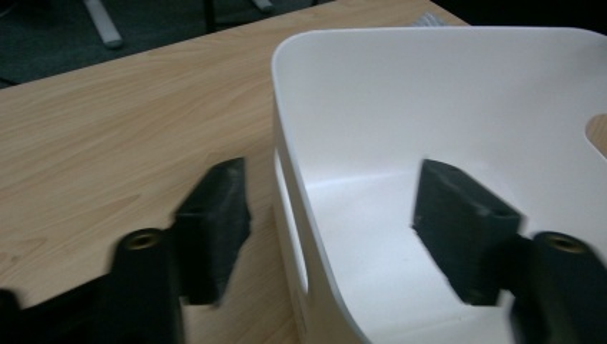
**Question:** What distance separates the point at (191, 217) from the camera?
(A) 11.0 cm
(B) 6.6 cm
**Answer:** B

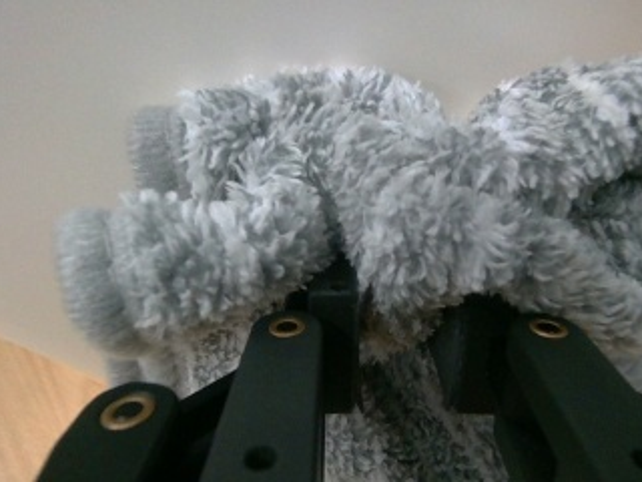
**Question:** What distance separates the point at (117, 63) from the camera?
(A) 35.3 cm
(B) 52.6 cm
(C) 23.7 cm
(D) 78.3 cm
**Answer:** C

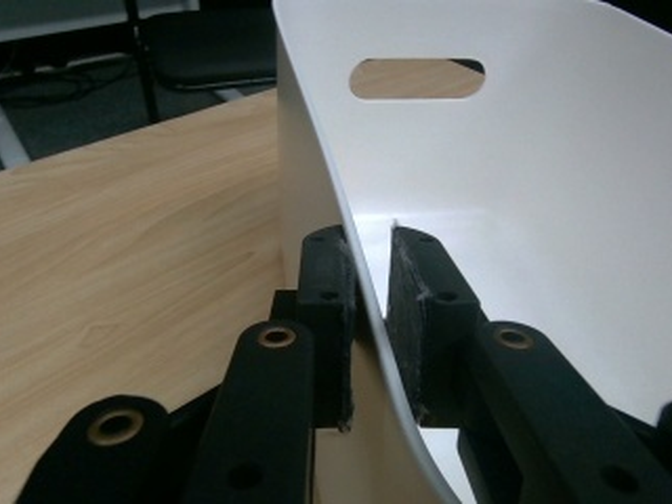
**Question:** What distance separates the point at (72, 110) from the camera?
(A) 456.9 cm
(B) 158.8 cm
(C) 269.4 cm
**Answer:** B

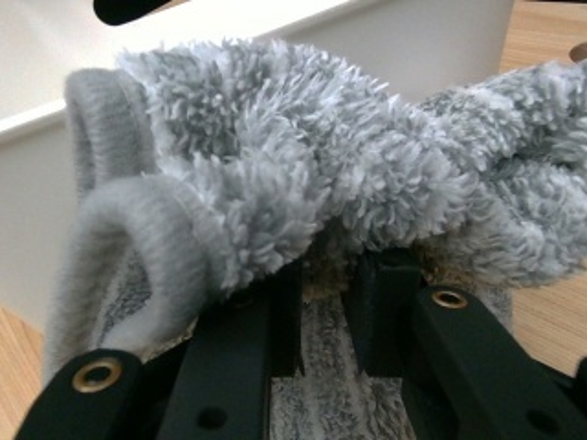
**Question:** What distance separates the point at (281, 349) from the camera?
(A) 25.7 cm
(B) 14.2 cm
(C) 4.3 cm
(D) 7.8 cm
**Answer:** D

